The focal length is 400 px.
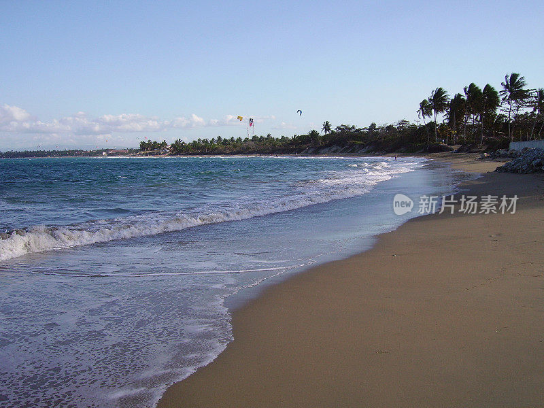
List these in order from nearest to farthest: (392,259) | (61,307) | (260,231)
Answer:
1. (61,307)
2. (392,259)
3. (260,231)

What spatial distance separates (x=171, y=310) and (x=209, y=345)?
950 millimetres

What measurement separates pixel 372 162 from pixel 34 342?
169 feet

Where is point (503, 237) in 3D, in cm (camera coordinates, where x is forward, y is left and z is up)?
(662, -383, -56)

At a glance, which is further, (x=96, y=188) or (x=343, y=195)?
(x=96, y=188)

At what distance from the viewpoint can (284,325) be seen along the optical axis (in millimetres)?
3555

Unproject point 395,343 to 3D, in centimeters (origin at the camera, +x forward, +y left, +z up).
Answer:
(305, -94, -106)

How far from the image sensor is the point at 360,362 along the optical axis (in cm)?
280

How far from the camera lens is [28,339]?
134 inches

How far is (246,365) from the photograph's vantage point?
2857 millimetres

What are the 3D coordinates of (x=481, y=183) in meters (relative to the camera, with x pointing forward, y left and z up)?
(16.81, -8.77, 0.84)

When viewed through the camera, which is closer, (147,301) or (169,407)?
(169,407)

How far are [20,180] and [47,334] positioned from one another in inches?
1320

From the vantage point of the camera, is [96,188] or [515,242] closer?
[515,242]

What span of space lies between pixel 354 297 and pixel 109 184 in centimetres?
2427

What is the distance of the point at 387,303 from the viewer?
3926mm

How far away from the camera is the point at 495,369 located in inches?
103

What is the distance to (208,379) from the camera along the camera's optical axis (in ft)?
8.80

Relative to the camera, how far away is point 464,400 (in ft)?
7.66

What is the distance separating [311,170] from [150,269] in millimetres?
34702

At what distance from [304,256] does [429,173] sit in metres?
22.3

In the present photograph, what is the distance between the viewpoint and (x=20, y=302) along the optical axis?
171 inches

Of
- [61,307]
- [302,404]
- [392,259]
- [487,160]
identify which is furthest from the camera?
[487,160]
